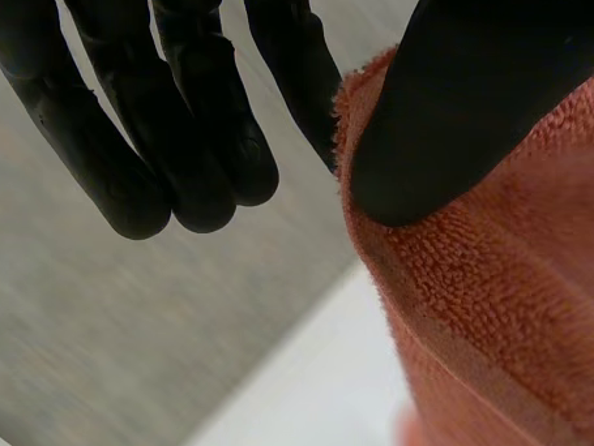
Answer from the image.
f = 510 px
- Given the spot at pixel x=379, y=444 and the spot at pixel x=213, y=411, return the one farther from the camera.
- the spot at pixel x=213, y=411
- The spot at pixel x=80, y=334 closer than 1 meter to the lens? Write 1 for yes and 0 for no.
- 1
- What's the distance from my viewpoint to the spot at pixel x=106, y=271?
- 0.624 meters
